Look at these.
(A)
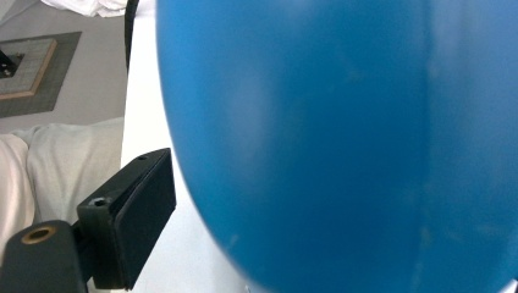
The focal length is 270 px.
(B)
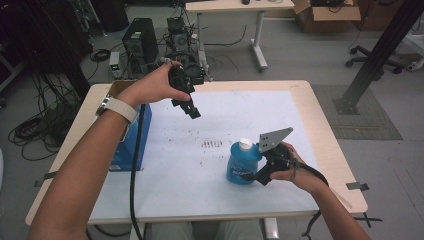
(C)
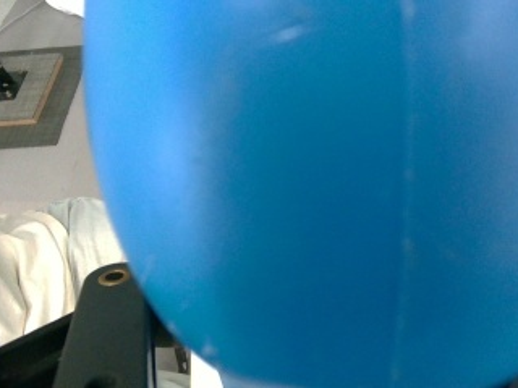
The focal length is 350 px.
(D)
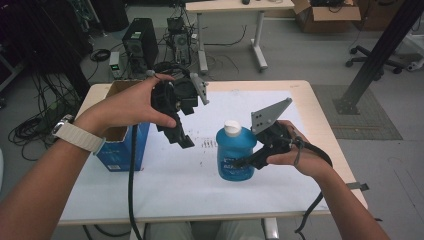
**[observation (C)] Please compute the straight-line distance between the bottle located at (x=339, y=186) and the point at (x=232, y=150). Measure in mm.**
16 mm

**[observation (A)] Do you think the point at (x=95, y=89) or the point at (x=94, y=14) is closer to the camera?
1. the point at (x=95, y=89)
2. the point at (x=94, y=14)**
1

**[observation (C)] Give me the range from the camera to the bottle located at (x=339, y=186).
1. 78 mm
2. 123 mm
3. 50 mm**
3

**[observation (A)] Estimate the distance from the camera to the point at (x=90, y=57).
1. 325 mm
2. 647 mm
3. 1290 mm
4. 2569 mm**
3

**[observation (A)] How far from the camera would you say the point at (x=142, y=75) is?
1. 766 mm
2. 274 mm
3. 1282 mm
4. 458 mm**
2

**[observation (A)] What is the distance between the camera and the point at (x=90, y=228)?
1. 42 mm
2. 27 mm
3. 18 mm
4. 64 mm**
4

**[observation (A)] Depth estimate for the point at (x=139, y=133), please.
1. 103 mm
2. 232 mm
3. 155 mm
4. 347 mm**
2

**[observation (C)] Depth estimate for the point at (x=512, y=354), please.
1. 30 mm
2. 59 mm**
2

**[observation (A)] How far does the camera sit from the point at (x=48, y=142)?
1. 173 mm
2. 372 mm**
2

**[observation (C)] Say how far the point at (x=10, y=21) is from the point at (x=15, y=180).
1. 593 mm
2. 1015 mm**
2

